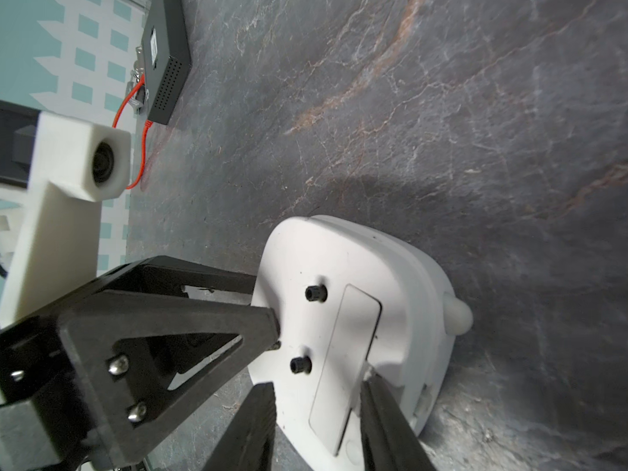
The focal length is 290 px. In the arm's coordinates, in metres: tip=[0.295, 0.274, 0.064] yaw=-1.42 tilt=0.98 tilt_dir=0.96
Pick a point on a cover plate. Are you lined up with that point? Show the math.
Cover plate: pixel (345, 361)
Going straight down, the gripper lands at: (350, 393)
Gap right in the image ≈ -0.001 m
Gap up in the image ≈ 0.010 m
Image right, in the arm's axes = (cos(yaw), sin(yaw)) = (cos(-1.42), sin(-1.42)) = (0.150, -0.989)
Image up, in the arm's axes = (-sin(yaw), cos(yaw)) = (0.989, 0.150)
Move = gap right × image right + gap up × image up = -0.001 × (0.150, -0.989) + 0.010 × (0.989, 0.150) = (0.010, 0.002) m
Goal = tip + move = (0.295, 0.274) + (0.010, 0.002) = (0.305, 0.276) m
Distance to move = √(0.010² + 0.002²) = 0.010 m
Lined up (within 0.02 m)? 0.010 < 0.02, so yes
